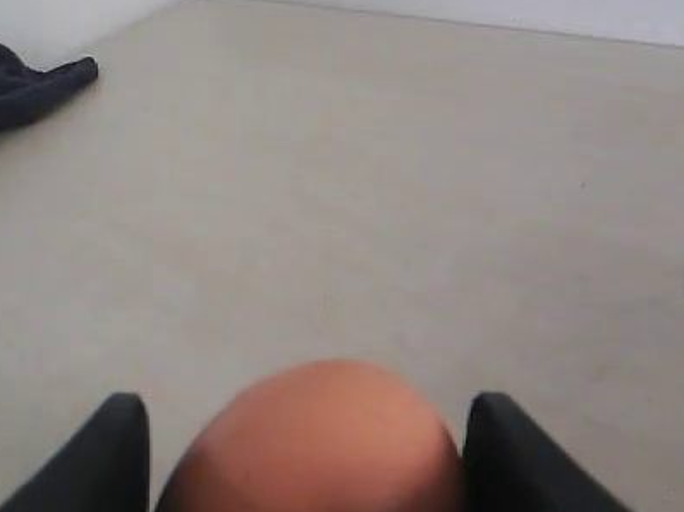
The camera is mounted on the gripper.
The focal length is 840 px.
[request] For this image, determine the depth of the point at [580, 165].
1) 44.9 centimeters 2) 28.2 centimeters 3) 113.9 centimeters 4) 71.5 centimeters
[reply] 1) 44.9 centimeters
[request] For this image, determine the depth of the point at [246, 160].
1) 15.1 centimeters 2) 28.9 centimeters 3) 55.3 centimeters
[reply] 3) 55.3 centimeters
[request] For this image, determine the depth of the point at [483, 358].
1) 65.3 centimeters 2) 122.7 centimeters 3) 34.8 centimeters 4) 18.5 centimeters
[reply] 3) 34.8 centimeters
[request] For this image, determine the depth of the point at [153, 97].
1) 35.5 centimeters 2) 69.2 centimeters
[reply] 2) 69.2 centimeters
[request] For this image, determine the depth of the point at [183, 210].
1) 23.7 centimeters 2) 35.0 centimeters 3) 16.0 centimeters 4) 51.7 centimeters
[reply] 4) 51.7 centimeters
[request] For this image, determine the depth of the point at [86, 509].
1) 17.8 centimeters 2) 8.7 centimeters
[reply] 2) 8.7 centimeters
